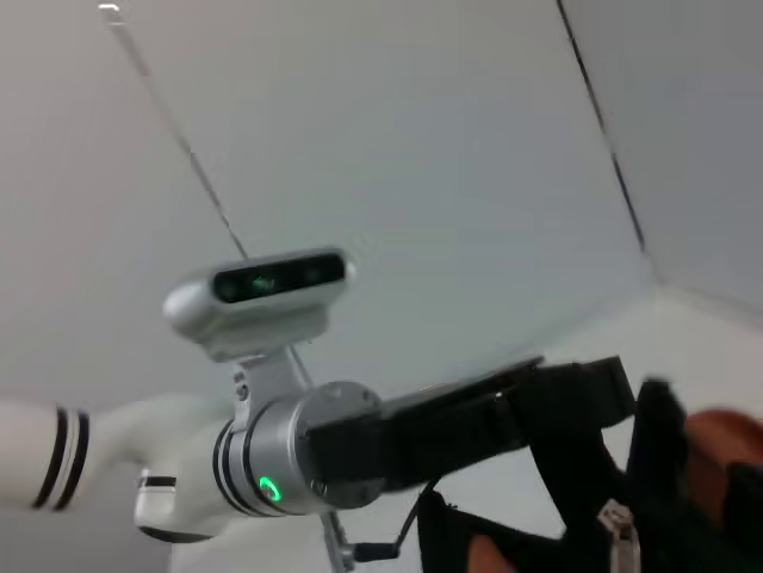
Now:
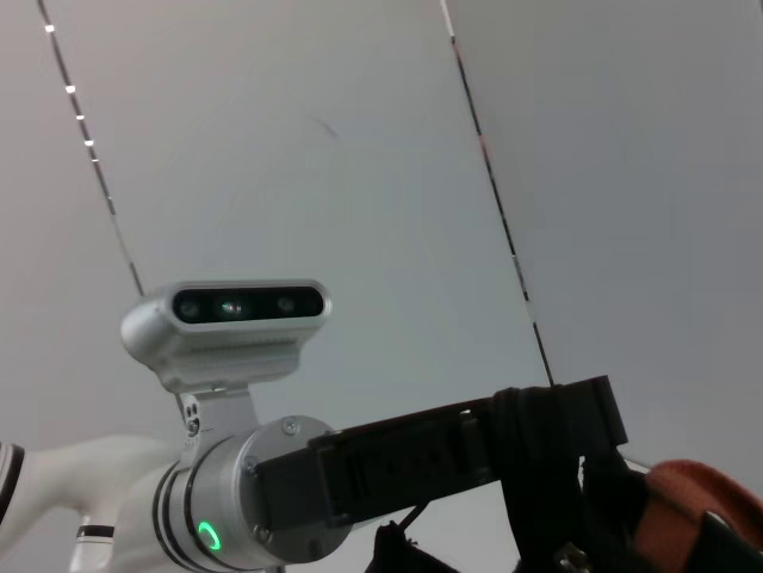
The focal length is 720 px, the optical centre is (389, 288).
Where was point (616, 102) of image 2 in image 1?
out of view
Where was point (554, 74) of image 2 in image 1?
out of view
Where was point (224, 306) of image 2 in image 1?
moved
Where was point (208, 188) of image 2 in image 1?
[262, 63]
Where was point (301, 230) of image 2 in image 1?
[364, 100]
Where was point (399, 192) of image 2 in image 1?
[467, 45]
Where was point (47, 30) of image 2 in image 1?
out of view
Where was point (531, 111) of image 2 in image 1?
out of view
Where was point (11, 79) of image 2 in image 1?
out of view
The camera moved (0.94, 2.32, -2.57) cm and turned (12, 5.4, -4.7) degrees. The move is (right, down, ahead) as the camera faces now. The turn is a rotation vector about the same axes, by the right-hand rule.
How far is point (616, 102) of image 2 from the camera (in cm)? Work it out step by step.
Match in image 1: out of view, so can't triangulate
Depth by eye ≈ 57.8 cm
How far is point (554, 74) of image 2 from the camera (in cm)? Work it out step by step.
Match in image 1: out of view, so can't triangulate
Depth by eye ≈ 64.4 cm
